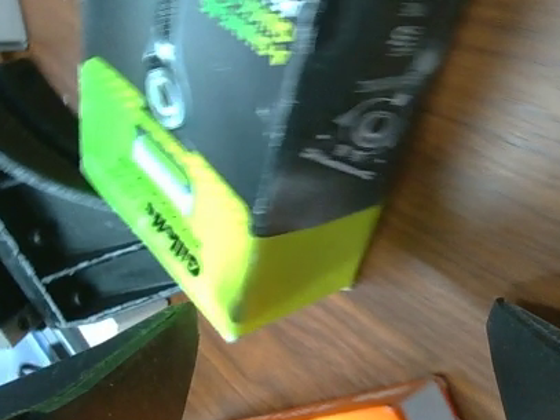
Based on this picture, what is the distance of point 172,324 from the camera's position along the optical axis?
5.17 inches

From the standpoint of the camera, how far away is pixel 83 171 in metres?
0.21

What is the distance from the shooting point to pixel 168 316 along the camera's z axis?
0.13m

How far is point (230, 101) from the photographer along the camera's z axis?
0.432 feet

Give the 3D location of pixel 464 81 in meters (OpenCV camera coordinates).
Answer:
(0.048, -0.033, 0.139)

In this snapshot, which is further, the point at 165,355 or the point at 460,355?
the point at 460,355

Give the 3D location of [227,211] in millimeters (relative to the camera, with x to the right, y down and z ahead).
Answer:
(-13, 1, 145)

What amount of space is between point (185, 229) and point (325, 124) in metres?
0.06

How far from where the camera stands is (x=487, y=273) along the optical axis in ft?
0.48

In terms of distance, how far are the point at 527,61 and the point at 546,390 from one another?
7.6 centimetres

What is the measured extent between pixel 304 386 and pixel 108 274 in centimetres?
9.4

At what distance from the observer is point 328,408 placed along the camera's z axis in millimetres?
195

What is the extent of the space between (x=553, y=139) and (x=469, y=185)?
0.03 m

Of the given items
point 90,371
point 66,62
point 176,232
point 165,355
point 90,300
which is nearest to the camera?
point 90,371

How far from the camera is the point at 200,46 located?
0.14 metres

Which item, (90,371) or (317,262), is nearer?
(90,371)

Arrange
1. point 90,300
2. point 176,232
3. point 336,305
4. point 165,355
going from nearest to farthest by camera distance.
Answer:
point 165,355 → point 176,232 → point 336,305 → point 90,300

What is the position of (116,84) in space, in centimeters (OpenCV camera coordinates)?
(-5.0, -3.8, 17.6)

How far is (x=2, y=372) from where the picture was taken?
770 millimetres

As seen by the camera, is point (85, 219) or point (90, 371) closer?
point (90, 371)

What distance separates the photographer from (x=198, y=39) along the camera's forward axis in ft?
0.45

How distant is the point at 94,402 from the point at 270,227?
0.06m

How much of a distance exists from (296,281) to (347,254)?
2.0 centimetres
